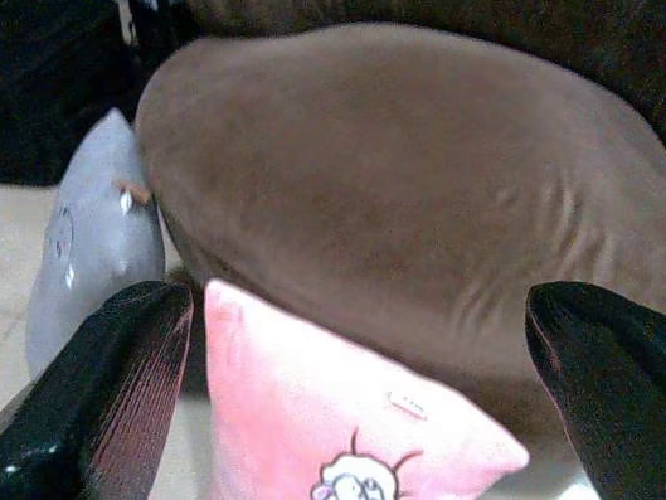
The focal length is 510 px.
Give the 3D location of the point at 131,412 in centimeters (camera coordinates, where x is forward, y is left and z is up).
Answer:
(7.0, 2.8, -2.3)

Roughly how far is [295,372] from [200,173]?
24.6 cm

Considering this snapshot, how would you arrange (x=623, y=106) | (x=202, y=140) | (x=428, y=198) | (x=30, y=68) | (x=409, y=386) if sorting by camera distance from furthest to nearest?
1. (x=30, y=68)
2. (x=623, y=106)
3. (x=202, y=140)
4. (x=428, y=198)
5. (x=409, y=386)

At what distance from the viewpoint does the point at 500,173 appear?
1.695 feet

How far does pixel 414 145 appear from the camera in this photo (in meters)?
0.54

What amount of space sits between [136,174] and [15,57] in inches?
25.04

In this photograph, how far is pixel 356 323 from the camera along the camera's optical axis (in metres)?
0.46

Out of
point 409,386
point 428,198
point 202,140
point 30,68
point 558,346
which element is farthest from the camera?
point 30,68

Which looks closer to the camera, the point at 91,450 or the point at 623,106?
the point at 91,450

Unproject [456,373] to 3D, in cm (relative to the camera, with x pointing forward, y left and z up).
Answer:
(44.8, -10.7, -10.8)

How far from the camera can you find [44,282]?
0.62 metres

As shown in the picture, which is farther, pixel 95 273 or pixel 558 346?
pixel 95 273

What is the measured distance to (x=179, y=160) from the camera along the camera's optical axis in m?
0.57

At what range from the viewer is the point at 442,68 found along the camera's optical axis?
66.0 centimetres

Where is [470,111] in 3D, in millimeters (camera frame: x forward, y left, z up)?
(588, -156, 158)

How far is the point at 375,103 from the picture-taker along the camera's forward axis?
58.7cm

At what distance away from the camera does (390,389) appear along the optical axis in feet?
1.38

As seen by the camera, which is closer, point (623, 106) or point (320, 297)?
point (320, 297)

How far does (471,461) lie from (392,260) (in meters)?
0.18

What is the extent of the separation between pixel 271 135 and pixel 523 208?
0.27 m

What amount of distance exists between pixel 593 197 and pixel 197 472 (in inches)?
23.84

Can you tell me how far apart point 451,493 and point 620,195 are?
0.33 meters

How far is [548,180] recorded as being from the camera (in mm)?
515
